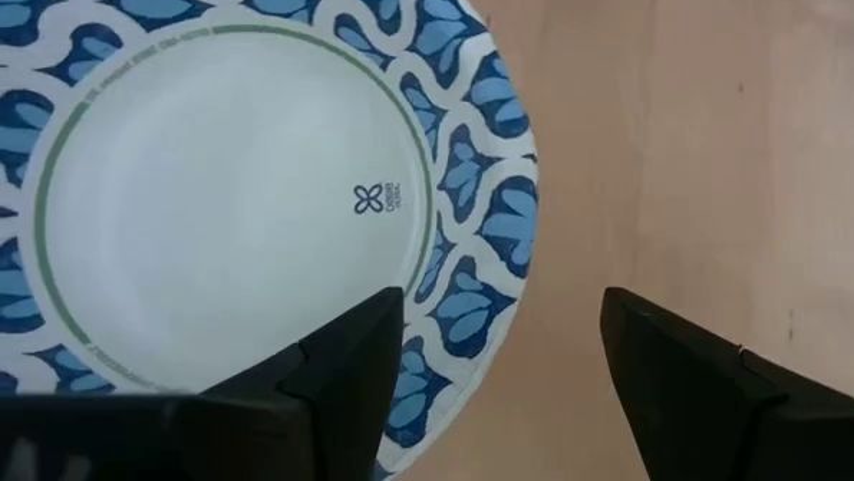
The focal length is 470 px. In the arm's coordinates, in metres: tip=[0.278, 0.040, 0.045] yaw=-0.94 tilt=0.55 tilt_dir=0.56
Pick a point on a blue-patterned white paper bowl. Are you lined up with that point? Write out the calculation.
Blue-patterned white paper bowl: pixel (96, 19)
Spot straight below the gripper: (497, 309)
Offset right in the image ≈ -0.130 m
Offset up in the image ≈ 0.095 m
Image right, in the arm's axes = (cos(yaw), sin(yaw)) = (cos(-0.94), sin(-0.94)) = (0.590, -0.808)
Image up, in the arm's axes = (-sin(yaw), cos(yaw)) = (0.808, 0.590)
Move = offset right × image right + offset up × image up = -0.130 × (0.590, -0.808) + 0.095 × (0.808, 0.590) = (0.000, 0.161) m
Target = tip + move = (0.278, 0.040) + (0.000, 0.161) = (0.278, 0.201) m
Length of the move = √(0.000² + 0.161²) = 0.161 m
Lined up (within 0.02 m)? 0.161 ≥ 0.02, so no
